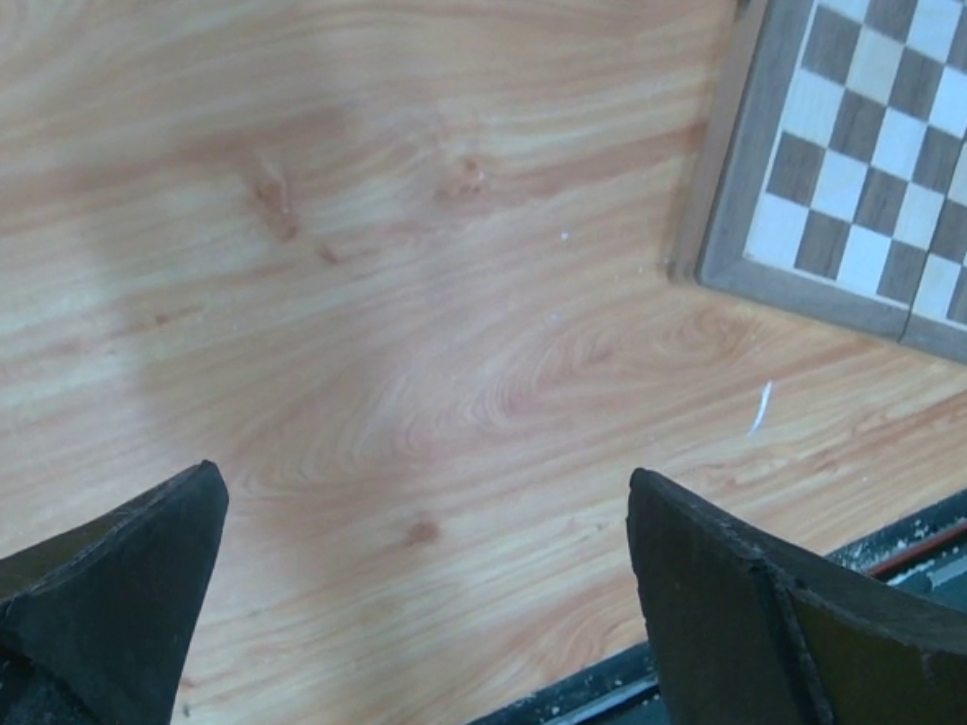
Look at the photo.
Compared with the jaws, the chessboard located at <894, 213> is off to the right.
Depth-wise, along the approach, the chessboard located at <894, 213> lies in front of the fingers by 0.233 m.
